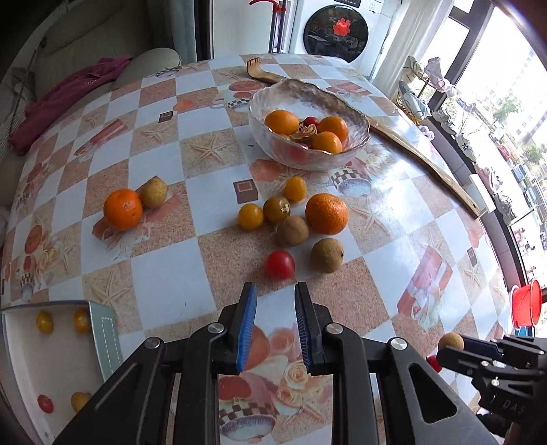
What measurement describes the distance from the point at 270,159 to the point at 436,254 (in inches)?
8.56

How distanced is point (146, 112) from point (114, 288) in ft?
0.827

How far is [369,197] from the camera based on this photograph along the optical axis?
0.683 ft

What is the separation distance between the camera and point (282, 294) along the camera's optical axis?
6.24 inches

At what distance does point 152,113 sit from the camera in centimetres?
23.3

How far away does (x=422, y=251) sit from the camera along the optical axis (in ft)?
0.623

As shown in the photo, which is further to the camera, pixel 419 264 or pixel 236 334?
pixel 419 264

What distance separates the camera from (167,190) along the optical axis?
17.2 cm

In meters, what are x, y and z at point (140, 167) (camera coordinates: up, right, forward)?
(0.074, -0.150, 0.192)

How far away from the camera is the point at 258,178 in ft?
0.658

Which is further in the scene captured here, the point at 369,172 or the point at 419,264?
the point at 369,172

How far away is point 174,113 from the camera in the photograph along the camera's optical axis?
9.21 inches

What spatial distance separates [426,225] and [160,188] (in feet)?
0.939

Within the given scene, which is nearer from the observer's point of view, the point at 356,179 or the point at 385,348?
the point at 385,348

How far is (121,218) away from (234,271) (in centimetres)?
10.7

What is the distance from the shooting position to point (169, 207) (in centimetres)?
17.7

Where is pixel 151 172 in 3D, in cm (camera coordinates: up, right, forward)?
(6.6, -13.2, 19.1)
